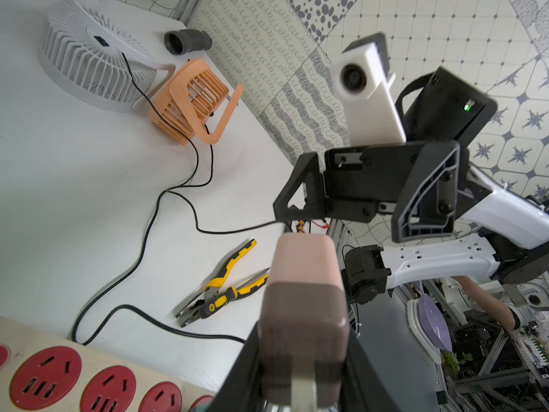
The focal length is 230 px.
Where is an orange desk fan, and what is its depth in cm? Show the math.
Position in the image: (192, 95)
Edges: (179, 130), (214, 75)
Span in pixels = √((214 - 179)² + (130 - 75)²) = 65 px
Actual span ≈ 10.1 cm
Distance from the camera = focal length × actual span / span in pixels = 230 × 10.1 / 65 = 35.7 cm
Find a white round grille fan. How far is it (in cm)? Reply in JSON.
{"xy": [84, 43], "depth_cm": 30.7}
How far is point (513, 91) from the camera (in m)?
0.538
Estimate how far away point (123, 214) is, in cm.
29.8
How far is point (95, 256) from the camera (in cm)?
25.5
